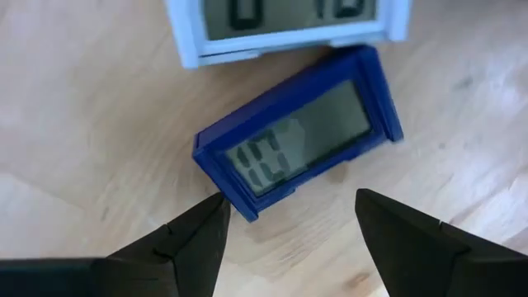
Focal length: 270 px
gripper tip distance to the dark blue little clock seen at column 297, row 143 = 3.1 centimeters.
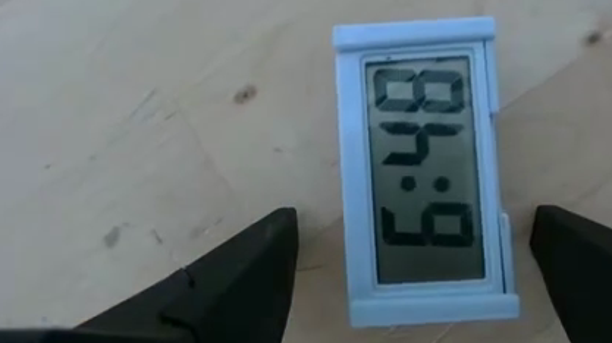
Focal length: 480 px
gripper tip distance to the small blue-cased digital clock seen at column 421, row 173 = 1.7 centimeters.
